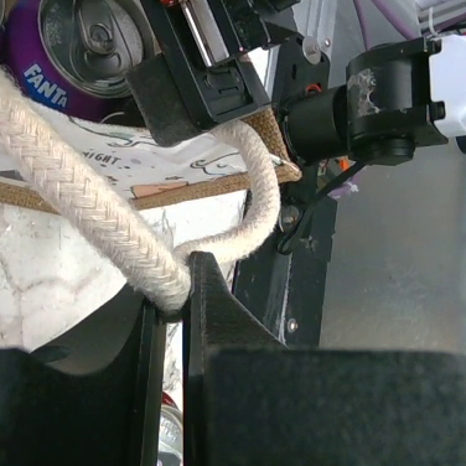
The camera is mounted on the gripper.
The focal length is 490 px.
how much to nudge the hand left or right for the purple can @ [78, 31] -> 0.043 metres left
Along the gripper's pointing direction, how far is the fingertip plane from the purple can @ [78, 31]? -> 0.099 metres
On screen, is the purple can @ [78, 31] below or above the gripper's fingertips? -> above
